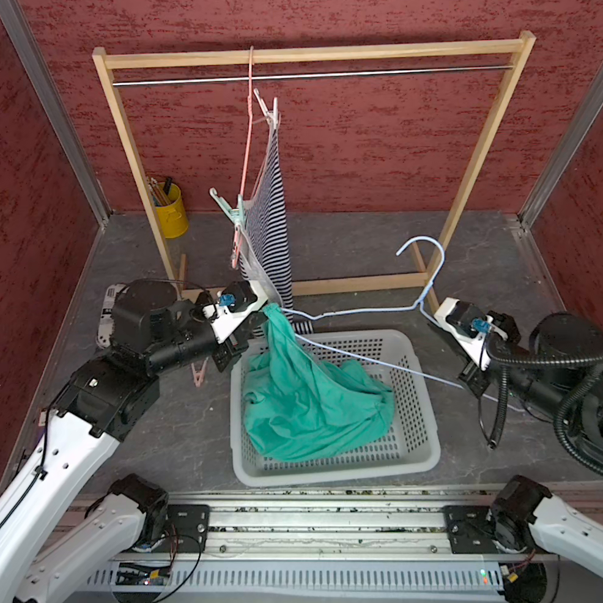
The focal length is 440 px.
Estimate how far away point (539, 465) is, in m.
0.83
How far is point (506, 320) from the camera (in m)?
0.55
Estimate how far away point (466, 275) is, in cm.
111.4
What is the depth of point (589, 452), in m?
0.44
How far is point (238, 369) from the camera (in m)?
0.84
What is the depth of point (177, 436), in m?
0.86
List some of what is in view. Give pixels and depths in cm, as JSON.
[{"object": "yellow pencil cup", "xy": [173, 224], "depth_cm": 112.3}, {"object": "mint clothespin lower striped", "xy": [237, 215], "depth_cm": 60.7}, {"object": "pink wire hanger", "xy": [235, 249], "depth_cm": 59.5}]
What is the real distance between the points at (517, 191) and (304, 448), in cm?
88.1
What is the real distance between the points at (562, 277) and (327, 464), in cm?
76.5
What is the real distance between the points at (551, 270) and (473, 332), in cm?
83.1
